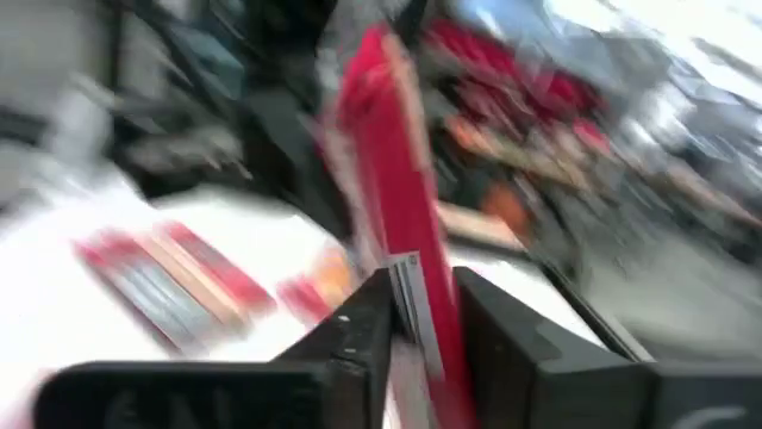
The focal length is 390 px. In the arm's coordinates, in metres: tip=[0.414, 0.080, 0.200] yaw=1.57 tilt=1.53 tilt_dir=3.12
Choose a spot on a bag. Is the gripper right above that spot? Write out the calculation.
Bag: pixel (393, 204)
Where the gripper would land: below the picture
Gap right in the picture ≈ -0.016 m
Gap up in the picture ≈ -0.014 m (measured in the arm's xy plane; from this camera angle, the point appears above the landing spot)
Picture right, in the arm's axes = (cos(yaw), sin(yaw)) = (cos(1.57), sin(1.57)) = (0.001, 1.000)
Picture up, in the arm's axes = (-sin(yaw), cos(yaw)) = (-1.000, 0.001)
Move = gap right × picture right + gap up × picture up = -0.016 × (0.001, 1.000) + (-0.014) × (-1.000, 0.001) = (0.014, -0.016) m
New position = tip + move = (0.414, 0.080) + (0.014, -0.016) = (0.428, 0.064) m
Distance to move = √(0.014² + (-0.016)²) = 0.021 m
Lined up (within 0.02 m)? 0.021 ≥ 0.02, so no
